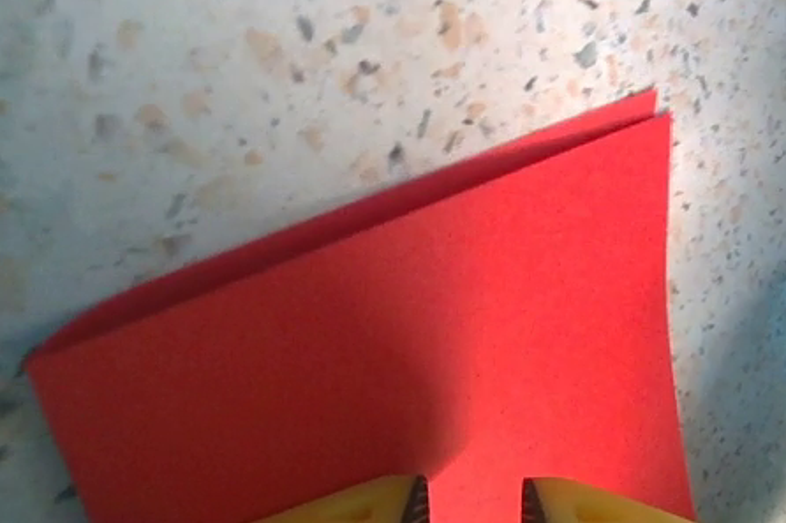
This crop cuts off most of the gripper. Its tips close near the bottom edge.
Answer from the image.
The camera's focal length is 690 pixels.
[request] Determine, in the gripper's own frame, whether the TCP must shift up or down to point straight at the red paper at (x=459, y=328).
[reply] Up.
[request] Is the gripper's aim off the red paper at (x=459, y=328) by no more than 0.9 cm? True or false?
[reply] False.
